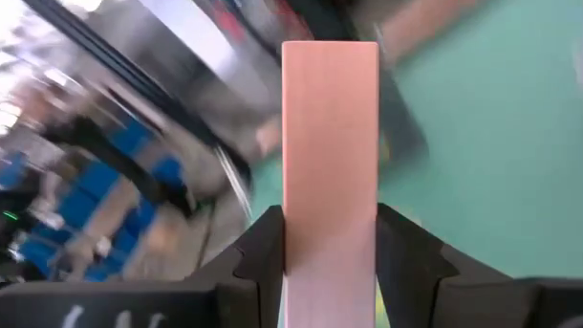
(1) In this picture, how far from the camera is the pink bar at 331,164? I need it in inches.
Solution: 4
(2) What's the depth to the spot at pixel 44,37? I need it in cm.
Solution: 297
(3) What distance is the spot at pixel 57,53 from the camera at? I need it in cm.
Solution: 304
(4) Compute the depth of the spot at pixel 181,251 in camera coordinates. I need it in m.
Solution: 2.67
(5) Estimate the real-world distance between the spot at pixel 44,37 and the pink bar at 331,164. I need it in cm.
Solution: 394
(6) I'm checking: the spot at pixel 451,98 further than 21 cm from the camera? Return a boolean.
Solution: True
